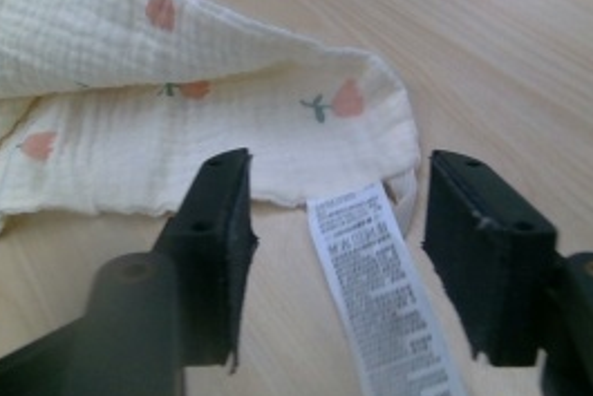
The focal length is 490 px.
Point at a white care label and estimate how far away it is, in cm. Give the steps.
Location: (415, 392)
Opposite edges: (348, 331), (426, 301)
Apparent size = sqrt((426 - 348)^2 + (331 - 301)^2) = 84 px
True size ≈ 2.7 cm
Depth = focal length * true size / apparent size = 490 * 2.7 / 84 = 15.8 cm
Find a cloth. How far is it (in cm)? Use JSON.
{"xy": [74, 79], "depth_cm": 22.6}
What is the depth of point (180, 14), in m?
0.21
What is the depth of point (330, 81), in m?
0.22
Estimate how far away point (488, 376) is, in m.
0.14
